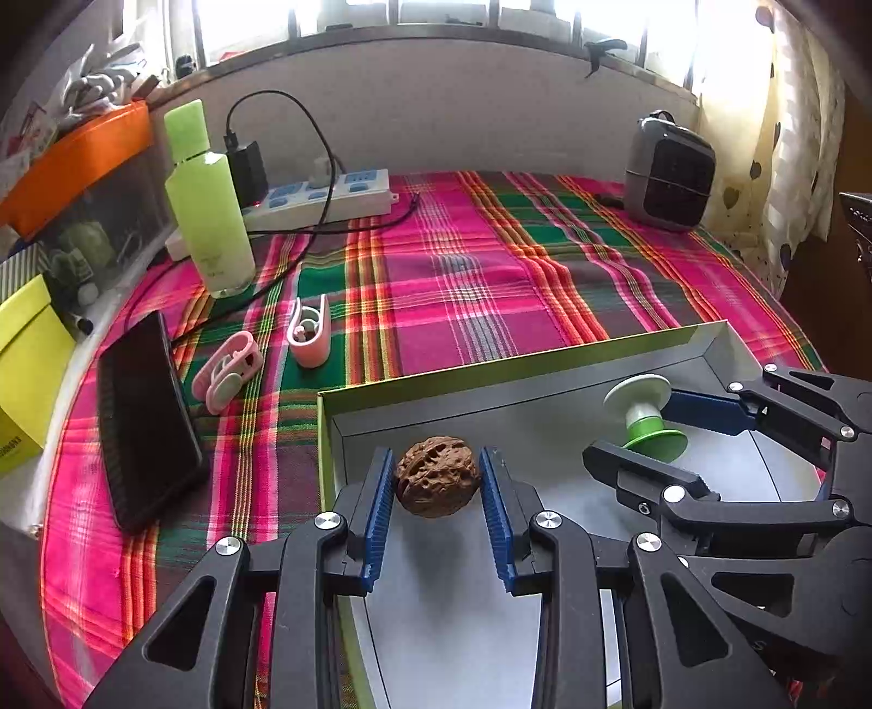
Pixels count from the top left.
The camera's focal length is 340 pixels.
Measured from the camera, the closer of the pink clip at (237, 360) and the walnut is the walnut.
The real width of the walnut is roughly 2.7 centimetres.
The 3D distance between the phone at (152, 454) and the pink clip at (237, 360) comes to 7.4 centimetres.
